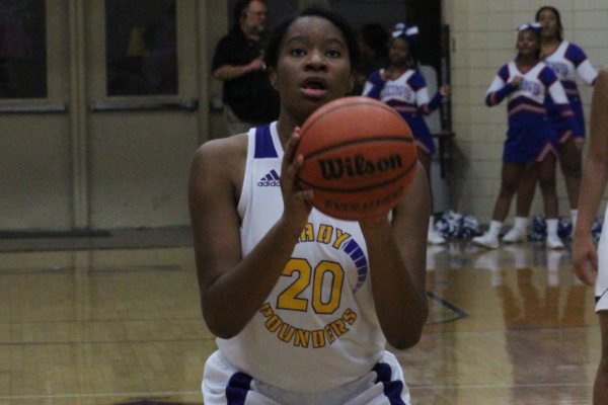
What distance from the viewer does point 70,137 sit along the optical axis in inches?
683

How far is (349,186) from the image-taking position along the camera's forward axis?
3411 millimetres

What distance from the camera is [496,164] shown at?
16.9 m

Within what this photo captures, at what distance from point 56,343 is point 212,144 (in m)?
5.36

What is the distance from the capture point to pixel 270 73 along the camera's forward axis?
4.38 metres

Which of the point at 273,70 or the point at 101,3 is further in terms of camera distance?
the point at 101,3

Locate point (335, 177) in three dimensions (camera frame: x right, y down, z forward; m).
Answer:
(0.06, -0.05, 3.40)

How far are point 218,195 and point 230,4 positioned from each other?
1349cm

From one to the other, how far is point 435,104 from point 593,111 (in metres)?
9.68

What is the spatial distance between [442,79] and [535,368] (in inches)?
352

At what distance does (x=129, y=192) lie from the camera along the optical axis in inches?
691

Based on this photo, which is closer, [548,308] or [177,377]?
[177,377]

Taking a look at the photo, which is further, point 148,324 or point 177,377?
point 148,324

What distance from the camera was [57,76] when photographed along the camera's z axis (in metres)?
17.3

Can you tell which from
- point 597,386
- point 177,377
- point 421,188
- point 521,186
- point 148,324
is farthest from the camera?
point 521,186

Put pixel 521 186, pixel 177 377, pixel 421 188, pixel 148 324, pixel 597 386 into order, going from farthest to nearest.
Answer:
1. pixel 521 186
2. pixel 148 324
3. pixel 177 377
4. pixel 597 386
5. pixel 421 188

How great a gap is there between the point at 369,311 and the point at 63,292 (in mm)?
8098

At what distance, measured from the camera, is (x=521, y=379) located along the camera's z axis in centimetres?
807

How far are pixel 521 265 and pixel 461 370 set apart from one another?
17.4ft

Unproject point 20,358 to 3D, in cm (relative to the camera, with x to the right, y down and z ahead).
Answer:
(-140, 77, 886)

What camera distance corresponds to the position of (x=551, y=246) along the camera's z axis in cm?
1513

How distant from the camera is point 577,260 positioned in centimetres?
558

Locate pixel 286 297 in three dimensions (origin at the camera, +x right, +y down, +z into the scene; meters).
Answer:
(-0.04, 0.21, 4.05)
